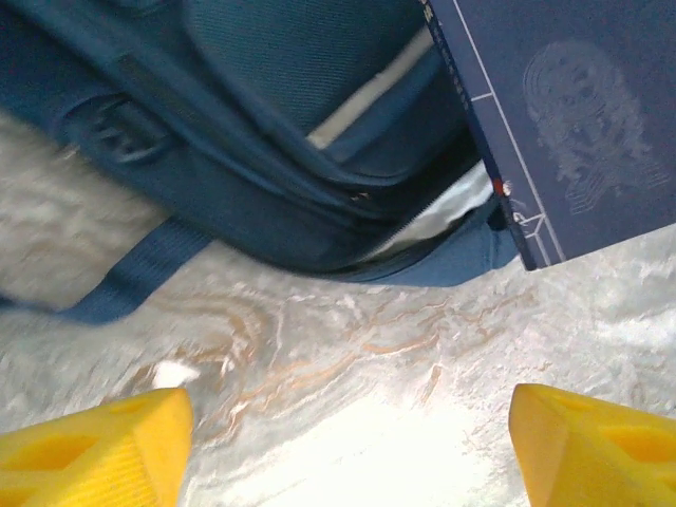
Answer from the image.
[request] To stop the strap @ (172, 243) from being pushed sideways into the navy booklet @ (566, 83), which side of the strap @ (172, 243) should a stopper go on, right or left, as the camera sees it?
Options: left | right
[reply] right
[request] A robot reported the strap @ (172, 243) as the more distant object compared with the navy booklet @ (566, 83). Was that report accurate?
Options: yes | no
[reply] yes
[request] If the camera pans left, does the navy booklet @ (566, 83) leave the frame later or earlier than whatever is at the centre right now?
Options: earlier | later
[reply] earlier
